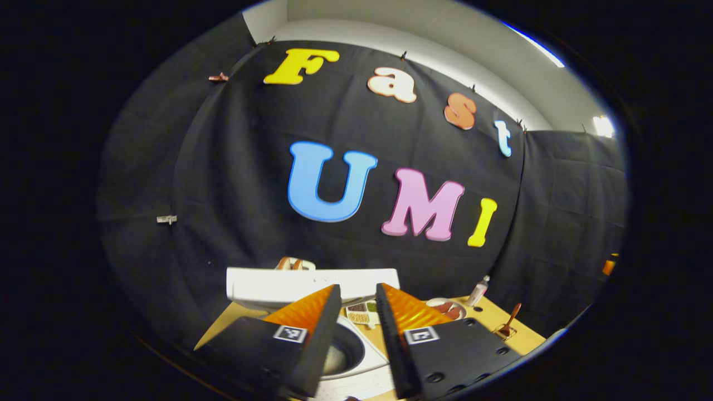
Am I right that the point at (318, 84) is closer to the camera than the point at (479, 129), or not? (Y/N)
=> Y
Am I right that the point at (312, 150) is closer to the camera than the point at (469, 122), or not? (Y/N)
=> Y
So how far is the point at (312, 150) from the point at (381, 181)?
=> About 285 millimetres
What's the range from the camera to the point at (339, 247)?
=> About 649 millimetres
